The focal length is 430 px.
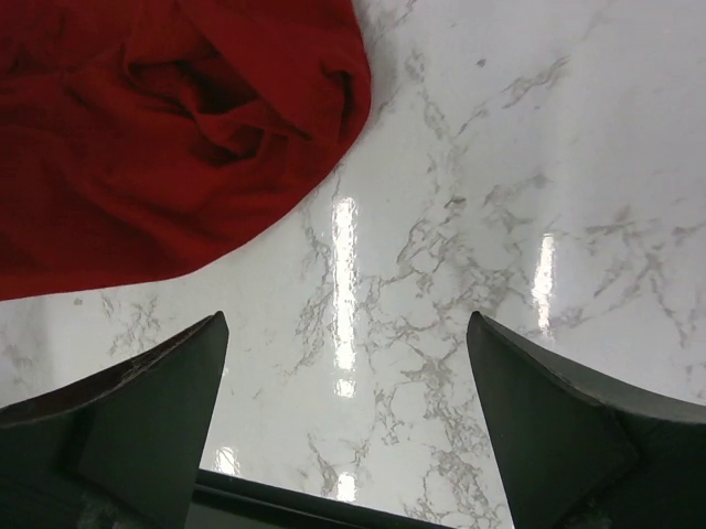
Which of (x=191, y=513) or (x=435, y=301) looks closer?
(x=435, y=301)

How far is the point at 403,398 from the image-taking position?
0.299m

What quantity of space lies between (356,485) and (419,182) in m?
0.227

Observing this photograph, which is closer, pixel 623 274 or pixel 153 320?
pixel 623 274

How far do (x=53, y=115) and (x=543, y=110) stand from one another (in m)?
0.339

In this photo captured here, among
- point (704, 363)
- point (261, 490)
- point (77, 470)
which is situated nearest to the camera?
point (77, 470)

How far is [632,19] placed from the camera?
224mm

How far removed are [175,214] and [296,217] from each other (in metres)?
0.082

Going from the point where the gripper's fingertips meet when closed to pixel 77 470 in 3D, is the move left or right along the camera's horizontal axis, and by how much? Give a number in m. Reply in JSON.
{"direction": "left", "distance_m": 0.042}

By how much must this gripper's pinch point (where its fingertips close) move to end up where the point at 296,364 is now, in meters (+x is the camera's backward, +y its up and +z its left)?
(-0.172, -0.053, 0.039)

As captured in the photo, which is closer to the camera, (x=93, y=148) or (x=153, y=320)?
(x=93, y=148)

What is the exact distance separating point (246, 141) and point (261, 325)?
13.4cm

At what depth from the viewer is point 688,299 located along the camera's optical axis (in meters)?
0.235

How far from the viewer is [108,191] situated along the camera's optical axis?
0.297 metres

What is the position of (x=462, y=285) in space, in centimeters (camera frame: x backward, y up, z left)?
(-27.3, -1.3, -7.1)

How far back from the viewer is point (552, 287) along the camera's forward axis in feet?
0.843

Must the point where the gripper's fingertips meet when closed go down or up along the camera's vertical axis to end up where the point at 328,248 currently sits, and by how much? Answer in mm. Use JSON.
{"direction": "up", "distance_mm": 33}

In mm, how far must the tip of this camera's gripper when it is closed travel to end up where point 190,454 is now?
61

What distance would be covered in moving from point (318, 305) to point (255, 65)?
15.9cm

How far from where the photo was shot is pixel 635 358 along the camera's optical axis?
0.815 feet

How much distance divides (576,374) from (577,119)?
0.645 ft

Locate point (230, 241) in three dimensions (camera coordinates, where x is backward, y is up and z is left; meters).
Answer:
(-0.299, 0.016, 0.084)

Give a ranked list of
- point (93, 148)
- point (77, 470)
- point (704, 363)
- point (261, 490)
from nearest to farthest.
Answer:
1. point (77, 470)
2. point (704, 363)
3. point (93, 148)
4. point (261, 490)

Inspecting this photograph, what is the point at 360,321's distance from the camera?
29.9cm

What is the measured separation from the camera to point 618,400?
76mm

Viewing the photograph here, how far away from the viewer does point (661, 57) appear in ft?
0.730

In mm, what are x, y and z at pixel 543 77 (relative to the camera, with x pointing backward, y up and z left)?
(-241, 106, -108)
